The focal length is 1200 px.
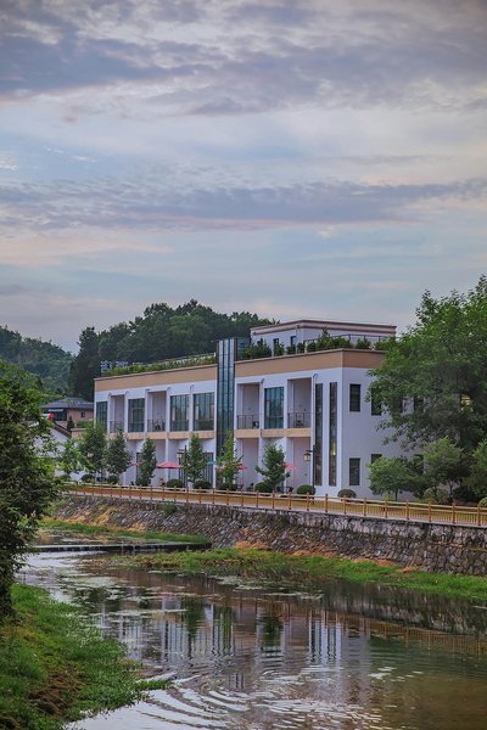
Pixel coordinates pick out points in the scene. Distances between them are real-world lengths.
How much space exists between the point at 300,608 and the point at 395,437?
2265cm

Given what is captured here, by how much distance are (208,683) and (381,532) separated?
937 inches

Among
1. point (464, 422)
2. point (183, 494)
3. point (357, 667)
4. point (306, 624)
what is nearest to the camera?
point (357, 667)

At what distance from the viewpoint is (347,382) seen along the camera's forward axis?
65.9m

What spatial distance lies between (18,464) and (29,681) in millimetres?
5649

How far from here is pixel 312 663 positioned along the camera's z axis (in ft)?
96.8

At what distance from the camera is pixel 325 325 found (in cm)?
7919

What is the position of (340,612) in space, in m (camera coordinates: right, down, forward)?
(3.09, 7.92, 38.50)

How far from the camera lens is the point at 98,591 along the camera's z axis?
139ft

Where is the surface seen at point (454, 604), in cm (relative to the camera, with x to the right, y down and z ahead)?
(699, 792, 3988)

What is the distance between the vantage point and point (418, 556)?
46750mm

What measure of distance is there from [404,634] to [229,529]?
90.3 ft

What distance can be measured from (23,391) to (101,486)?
52.1m

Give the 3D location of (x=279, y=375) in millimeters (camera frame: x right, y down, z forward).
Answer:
(2172, 626, 72875)

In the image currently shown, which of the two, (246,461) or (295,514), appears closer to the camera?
(295,514)

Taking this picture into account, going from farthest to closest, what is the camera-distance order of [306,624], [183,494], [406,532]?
1. [183,494]
2. [406,532]
3. [306,624]

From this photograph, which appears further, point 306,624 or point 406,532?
point 406,532

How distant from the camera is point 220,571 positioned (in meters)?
50.4

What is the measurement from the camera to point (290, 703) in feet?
81.9

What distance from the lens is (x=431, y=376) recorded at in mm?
57094

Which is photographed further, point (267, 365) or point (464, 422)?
point (267, 365)

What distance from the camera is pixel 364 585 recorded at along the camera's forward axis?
4506 cm

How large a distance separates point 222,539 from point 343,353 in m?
12.6
